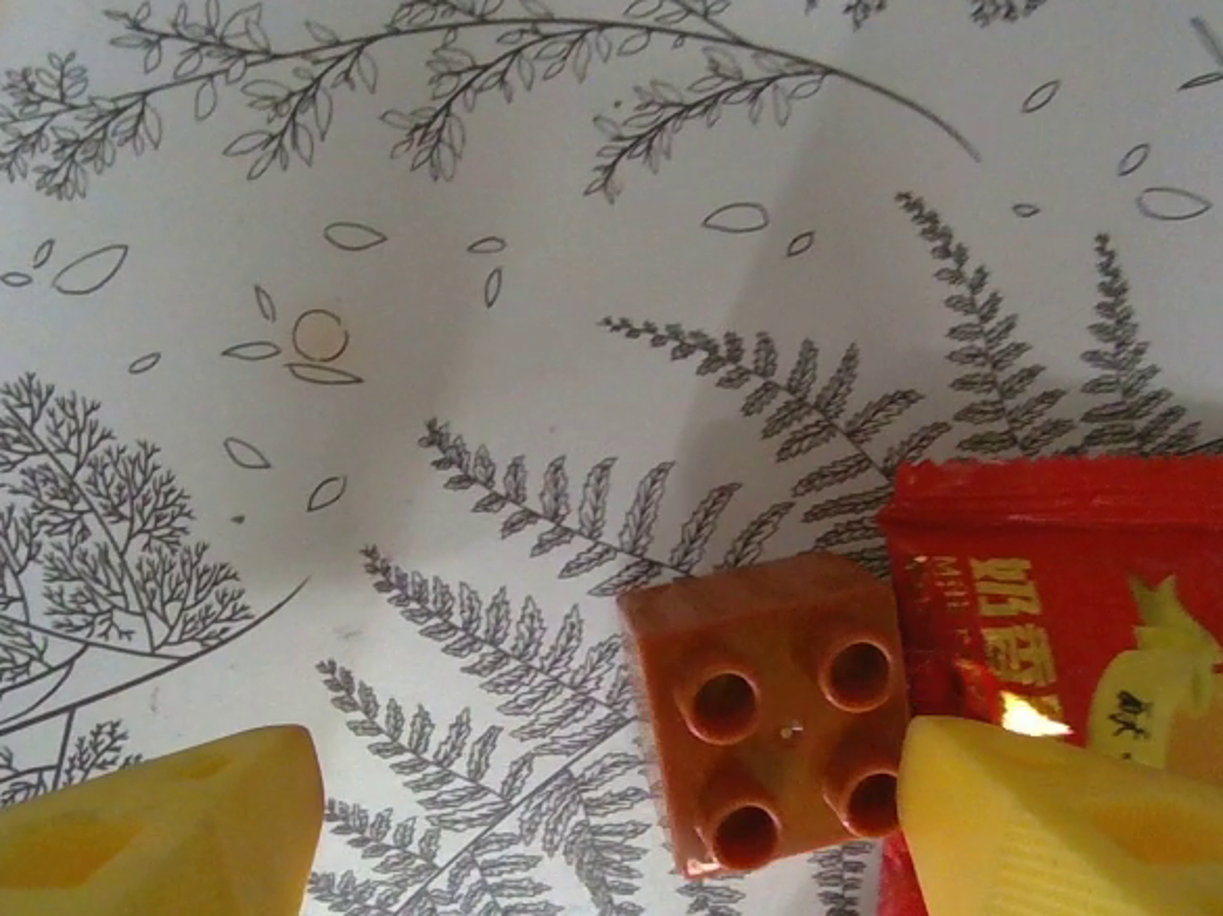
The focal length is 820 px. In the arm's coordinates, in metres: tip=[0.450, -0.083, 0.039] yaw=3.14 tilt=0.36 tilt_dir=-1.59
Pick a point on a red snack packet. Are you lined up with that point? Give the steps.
Red snack packet: at (1056, 576)
Where the gripper would land: (608, 684)
Error right in the image ~ 0.053 m
Error up in the image ~ 0.020 m
Image right, in the arm's axes = (cos(yaw), sin(yaw)) = (cos(3.14), sin(3.14)) = (-1.000, 0.002)
Image up, in the arm's axes = (-sin(yaw), cos(yaw)) = (-0.002, -1.000)
Move = error right * image right + error up * image up = 0.053 * (-1.000, 0.002) + 0.020 * (-0.002, -1.000) = (-0.053, -0.020) m
Target = tip + move = (0.450, -0.083) + (-0.053, -0.020) = (0.397, -0.103) m
Length of the move = sqrt((-0.053)**2 + (-0.020)**2) = 0.057 m
Lined up (within 0.02 m)? 0.057 >= 0.02, so no
